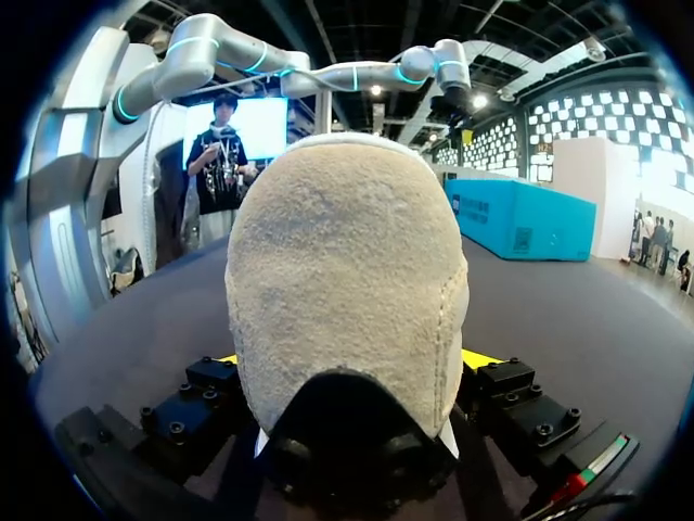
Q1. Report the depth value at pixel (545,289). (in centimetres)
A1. That's 23.6 centimeters.

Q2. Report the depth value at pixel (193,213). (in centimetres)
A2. That's 197.7 centimeters.

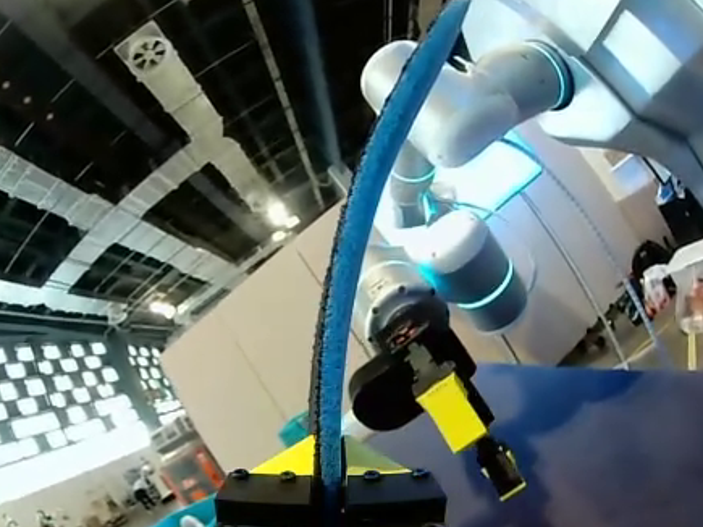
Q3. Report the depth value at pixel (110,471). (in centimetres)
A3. That's 477.2 centimeters.

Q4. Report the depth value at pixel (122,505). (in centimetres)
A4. That's 437.8 centimeters.

